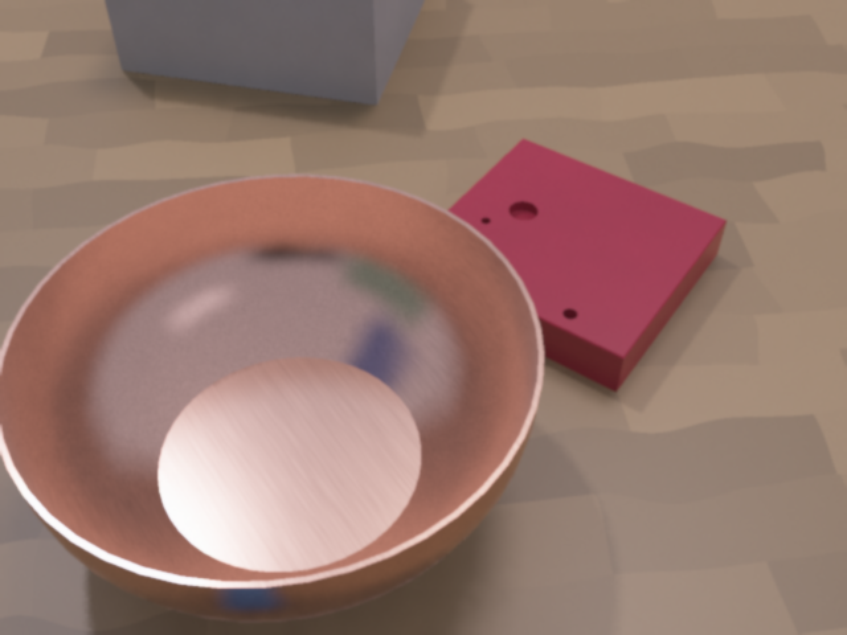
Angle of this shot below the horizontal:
46°
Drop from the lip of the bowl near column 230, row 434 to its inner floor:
5.6 centimetres
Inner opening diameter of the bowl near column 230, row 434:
15.7 centimetres
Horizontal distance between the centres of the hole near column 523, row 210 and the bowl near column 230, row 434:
14.2 centimetres
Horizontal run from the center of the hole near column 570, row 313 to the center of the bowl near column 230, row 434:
11.3 centimetres
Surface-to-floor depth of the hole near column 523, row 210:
0.5 centimetres
